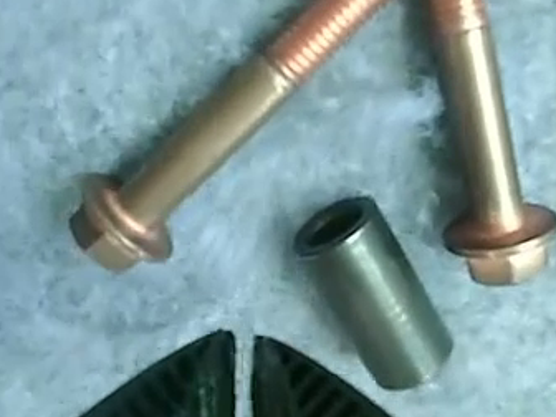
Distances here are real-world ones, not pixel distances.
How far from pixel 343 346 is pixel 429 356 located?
0.068 feet

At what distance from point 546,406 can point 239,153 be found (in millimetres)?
87

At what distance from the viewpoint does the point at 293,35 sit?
0.12m

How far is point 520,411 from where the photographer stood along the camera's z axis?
0.16 m

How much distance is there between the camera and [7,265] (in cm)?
14.6

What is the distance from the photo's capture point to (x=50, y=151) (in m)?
0.14

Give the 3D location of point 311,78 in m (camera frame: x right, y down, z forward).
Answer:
(0.006, -0.023, 0.132)

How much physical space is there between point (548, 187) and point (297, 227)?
48 mm

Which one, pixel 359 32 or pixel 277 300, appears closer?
pixel 359 32

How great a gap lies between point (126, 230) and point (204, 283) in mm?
24

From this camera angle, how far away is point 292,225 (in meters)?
0.14

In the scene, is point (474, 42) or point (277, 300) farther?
point (277, 300)

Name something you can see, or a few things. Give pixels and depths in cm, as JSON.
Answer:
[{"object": "grey sleeve", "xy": [373, 292], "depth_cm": 13.3}, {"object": "slanted bolt", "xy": [239, 116], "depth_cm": 12.6}]

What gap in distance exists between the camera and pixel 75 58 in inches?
5.13

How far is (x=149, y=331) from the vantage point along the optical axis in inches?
5.97

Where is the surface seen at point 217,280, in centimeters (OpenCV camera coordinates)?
(-1.2, 1.4, 14.7)

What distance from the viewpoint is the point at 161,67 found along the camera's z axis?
0.13 meters
